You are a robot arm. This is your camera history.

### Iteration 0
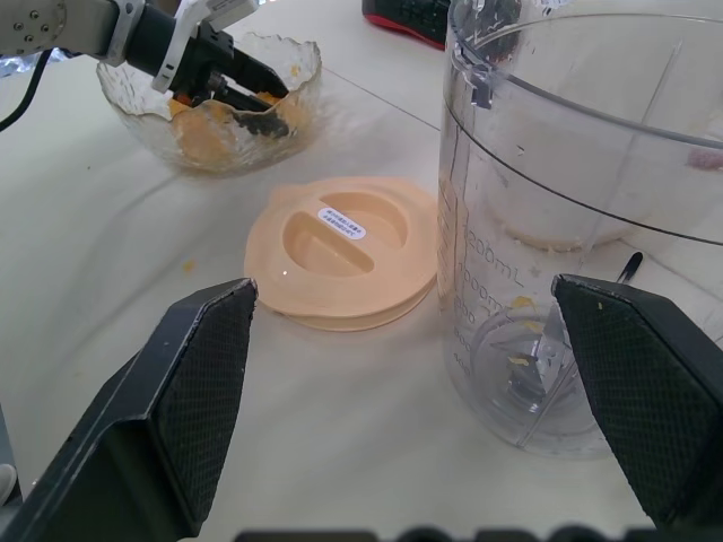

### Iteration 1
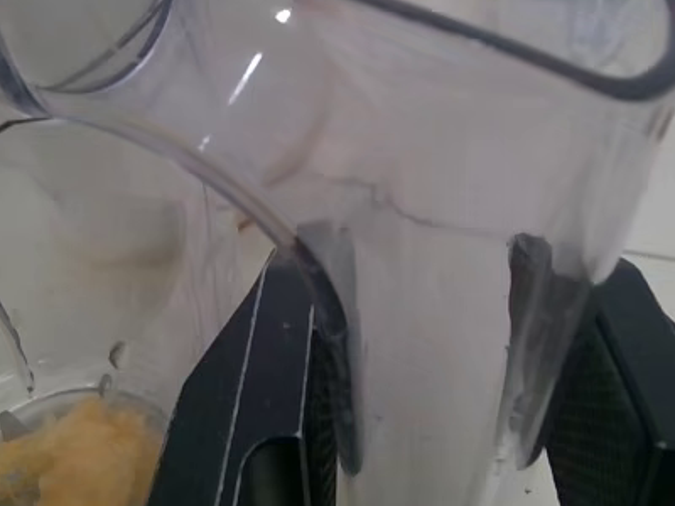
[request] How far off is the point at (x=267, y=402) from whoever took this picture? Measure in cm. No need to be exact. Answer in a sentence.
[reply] The range from the camera to the point at (x=267, y=402) is 6 centimeters.
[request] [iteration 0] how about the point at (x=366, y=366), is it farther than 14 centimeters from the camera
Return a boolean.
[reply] True
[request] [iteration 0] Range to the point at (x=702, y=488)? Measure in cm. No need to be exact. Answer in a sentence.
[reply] The z-distance from the camera to the point at (x=702, y=488) is 6 centimeters.
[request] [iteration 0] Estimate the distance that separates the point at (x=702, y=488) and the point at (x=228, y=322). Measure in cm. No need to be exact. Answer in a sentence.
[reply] A string stretched from the point at (x=702, y=488) to the point at (x=228, y=322) would measure 8 centimeters.
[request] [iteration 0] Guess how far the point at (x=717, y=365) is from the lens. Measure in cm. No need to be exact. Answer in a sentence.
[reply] The point at (x=717, y=365) is at a depth of 6 centimeters.
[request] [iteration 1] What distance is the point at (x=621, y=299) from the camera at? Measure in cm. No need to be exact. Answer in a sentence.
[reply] The camera is separated from the point at (x=621, y=299) by 7 centimeters.
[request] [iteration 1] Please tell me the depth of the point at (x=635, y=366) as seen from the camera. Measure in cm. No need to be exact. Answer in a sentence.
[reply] The depth of the point at (x=635, y=366) is 7 centimeters.
